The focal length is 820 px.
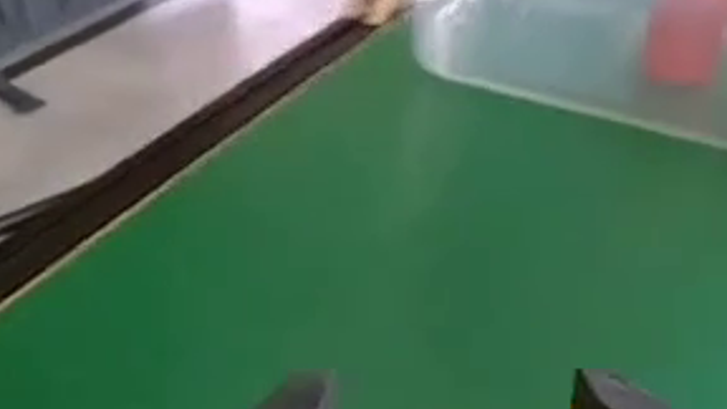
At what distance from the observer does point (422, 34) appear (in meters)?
0.326

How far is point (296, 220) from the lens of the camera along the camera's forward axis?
26.0 centimetres

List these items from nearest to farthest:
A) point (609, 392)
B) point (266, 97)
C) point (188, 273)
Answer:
point (609, 392) → point (188, 273) → point (266, 97)

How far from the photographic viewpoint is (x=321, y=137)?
298 mm

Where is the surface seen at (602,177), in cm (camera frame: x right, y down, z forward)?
(8.1, -0.9, 27.9)

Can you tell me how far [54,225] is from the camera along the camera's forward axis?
0.841 ft

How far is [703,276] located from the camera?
0.240 m

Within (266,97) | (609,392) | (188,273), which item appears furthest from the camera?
(266,97)

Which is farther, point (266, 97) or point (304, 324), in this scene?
point (266, 97)

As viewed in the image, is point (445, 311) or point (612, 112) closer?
point (445, 311)

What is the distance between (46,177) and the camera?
171.2cm

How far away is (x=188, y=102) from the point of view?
6.400 feet

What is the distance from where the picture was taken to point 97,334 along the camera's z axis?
0.219m

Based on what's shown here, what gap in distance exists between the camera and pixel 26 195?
1661 mm

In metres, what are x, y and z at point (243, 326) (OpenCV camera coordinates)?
(-0.032, 0.033, 0.222)

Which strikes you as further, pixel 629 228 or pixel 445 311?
pixel 629 228

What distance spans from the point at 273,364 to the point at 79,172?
1610 millimetres

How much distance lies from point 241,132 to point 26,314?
10.6 cm

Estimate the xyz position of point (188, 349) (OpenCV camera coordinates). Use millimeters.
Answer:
(-46, 38, 215)

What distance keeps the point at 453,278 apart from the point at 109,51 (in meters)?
2.092

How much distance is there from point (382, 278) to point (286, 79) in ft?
0.403

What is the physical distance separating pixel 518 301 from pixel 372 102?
0.118 m

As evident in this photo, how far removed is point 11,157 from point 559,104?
1676 millimetres
